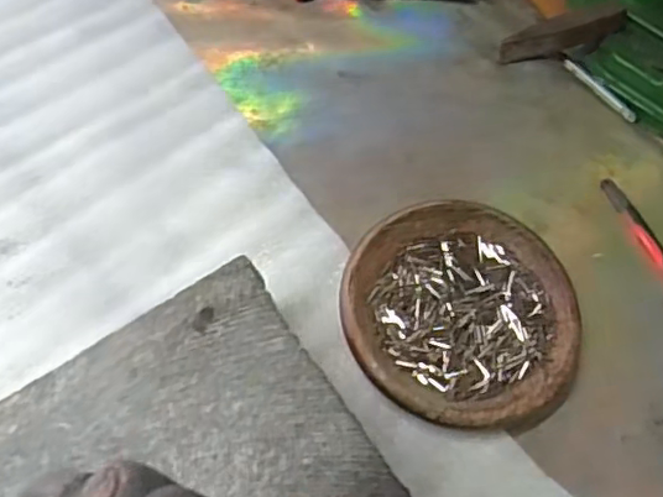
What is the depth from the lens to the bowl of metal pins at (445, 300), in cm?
33.6
